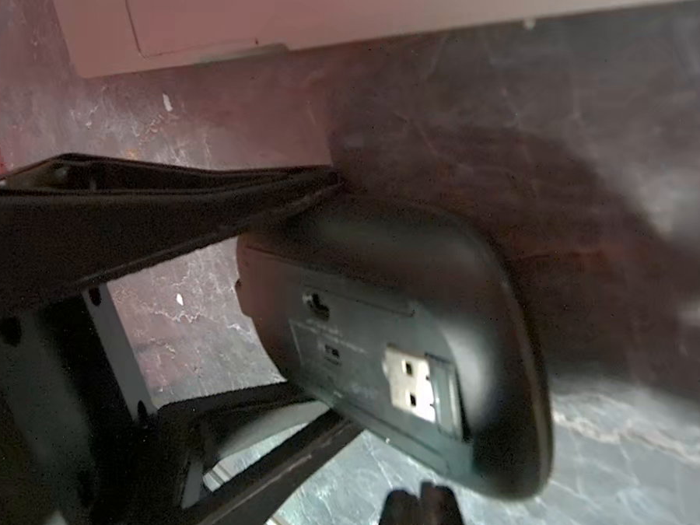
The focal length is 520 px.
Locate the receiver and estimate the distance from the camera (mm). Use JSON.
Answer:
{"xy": [413, 382], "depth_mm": 105}

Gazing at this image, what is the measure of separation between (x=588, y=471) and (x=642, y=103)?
0.079 m

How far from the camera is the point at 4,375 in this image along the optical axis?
4.52 inches

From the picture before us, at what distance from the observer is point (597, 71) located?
81 mm

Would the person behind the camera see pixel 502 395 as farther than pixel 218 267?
No

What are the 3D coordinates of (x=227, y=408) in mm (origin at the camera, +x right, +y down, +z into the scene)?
(-37, 42, 175)

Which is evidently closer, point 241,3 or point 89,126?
point 241,3

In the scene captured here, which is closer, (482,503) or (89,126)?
(482,503)

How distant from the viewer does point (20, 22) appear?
13.56 inches

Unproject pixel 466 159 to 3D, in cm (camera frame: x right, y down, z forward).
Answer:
(2.5, -2.1, 10.9)

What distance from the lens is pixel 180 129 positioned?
0.718 ft

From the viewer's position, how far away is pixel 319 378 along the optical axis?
5.51 inches

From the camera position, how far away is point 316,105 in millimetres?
143

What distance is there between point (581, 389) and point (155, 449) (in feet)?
0.394

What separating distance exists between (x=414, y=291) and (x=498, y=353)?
0.063 ft

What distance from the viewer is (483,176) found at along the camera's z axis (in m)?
0.108

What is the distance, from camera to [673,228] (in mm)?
81

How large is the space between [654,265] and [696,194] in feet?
0.048
